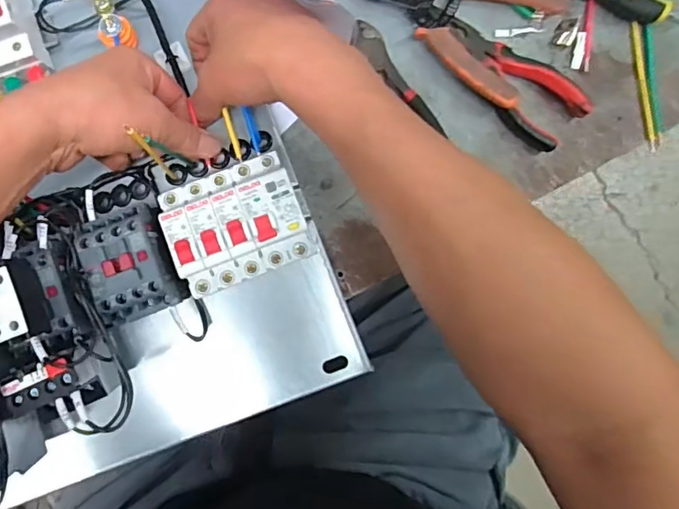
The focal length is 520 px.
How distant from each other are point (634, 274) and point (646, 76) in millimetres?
779

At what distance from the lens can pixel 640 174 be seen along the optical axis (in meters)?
1.17

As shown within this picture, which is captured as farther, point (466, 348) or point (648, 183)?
point (648, 183)

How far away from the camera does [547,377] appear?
0.908 feet

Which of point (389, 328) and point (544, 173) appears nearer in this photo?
point (544, 173)

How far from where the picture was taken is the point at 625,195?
3.660ft

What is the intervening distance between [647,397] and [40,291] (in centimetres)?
32.4

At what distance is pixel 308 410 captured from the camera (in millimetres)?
516

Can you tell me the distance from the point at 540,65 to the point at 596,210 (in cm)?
77.1

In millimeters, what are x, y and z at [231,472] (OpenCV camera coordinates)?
(-97, 186, 464)

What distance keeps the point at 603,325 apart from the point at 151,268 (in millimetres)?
245

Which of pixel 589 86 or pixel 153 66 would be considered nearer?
pixel 153 66

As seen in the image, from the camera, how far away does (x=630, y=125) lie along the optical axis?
454 mm

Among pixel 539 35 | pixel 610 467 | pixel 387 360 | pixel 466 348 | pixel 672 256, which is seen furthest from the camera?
pixel 672 256

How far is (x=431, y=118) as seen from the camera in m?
0.42

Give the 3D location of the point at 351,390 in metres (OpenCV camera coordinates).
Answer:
(0.006, 0.127, 0.525)

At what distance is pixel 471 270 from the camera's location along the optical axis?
277 millimetres

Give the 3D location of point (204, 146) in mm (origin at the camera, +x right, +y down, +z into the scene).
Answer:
(-100, -79, 366)

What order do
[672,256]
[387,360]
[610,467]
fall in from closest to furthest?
[610,467], [387,360], [672,256]

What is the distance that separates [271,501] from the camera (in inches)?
16.56

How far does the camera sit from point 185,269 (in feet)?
1.09

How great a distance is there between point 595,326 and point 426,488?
27.5 cm

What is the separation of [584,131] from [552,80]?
50 mm
